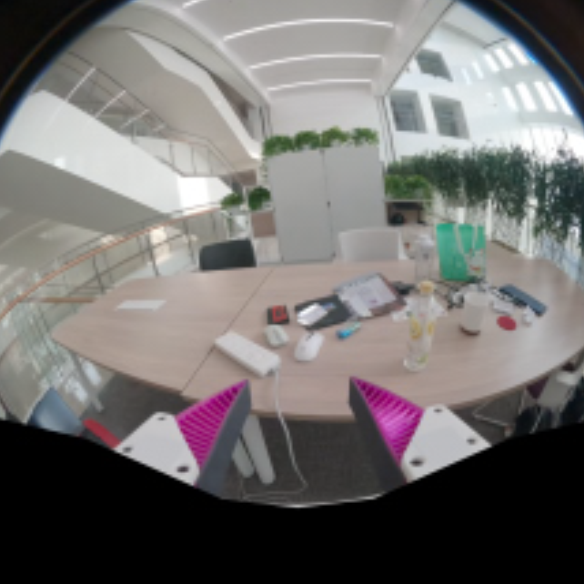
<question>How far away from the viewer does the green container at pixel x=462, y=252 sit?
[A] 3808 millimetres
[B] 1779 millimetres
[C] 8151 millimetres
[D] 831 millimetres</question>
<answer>[D]</answer>
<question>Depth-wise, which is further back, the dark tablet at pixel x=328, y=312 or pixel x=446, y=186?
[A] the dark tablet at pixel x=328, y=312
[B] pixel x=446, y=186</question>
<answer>[B]</answer>
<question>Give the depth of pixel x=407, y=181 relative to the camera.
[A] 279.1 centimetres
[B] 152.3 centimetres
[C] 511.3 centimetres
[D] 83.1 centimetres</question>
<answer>[A]</answer>
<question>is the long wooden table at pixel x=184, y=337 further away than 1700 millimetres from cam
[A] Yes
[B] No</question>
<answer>[B]</answer>
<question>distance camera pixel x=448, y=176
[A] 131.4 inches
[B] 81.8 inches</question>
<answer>[A]</answer>
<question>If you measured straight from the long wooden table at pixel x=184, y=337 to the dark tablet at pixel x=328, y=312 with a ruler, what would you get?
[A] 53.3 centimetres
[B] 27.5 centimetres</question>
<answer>[A]</answer>
